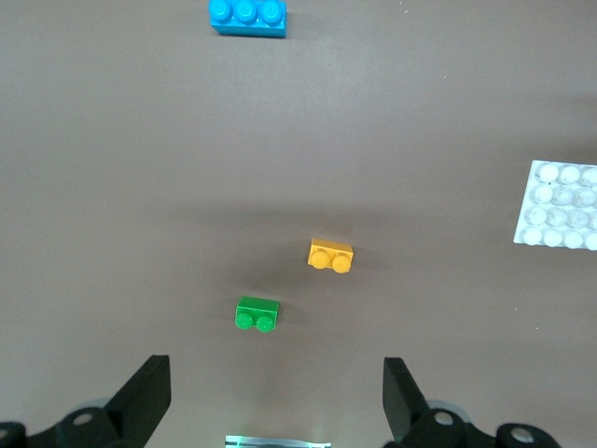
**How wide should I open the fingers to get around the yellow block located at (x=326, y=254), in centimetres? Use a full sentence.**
In reality, the yellow block located at (x=326, y=254) is 5.9 centimetres wide.

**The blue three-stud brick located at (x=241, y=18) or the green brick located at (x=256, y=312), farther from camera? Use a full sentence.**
Of the blue three-stud brick located at (x=241, y=18) and the green brick located at (x=256, y=312), the one sitting further away is the green brick.

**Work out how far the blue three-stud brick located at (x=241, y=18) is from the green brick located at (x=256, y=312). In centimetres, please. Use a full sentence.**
As the crow flies, the blue three-stud brick located at (x=241, y=18) to the green brick located at (x=256, y=312) is 40.3 centimetres.

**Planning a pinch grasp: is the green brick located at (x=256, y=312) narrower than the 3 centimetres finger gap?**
No

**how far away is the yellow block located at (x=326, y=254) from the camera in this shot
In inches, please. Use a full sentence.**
From where the picture was taken, the yellow block located at (x=326, y=254) is about 20.5 inches away.

